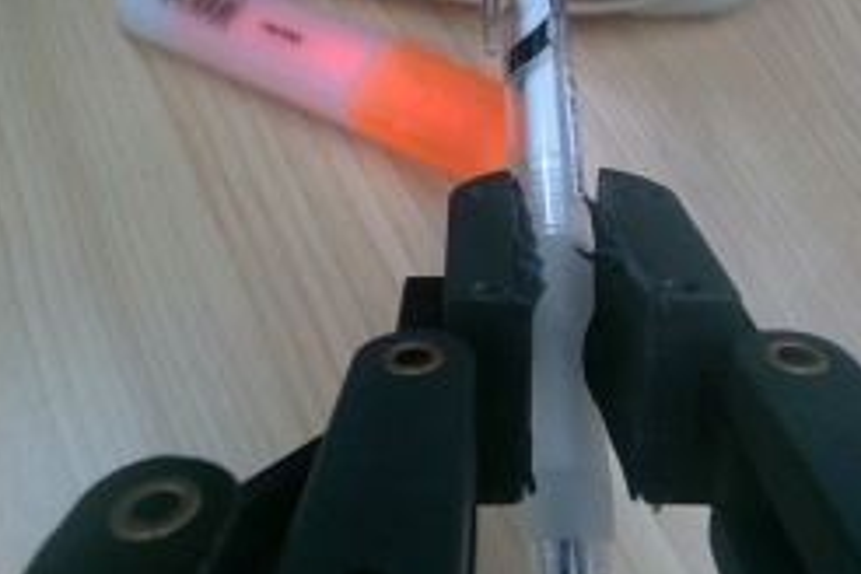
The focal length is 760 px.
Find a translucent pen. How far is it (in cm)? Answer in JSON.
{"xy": [568, 505], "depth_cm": 9.0}
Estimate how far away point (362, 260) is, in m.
0.17
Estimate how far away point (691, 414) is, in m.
0.07
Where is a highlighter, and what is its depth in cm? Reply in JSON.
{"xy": [404, 96], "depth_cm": 17.5}
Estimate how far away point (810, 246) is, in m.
0.17
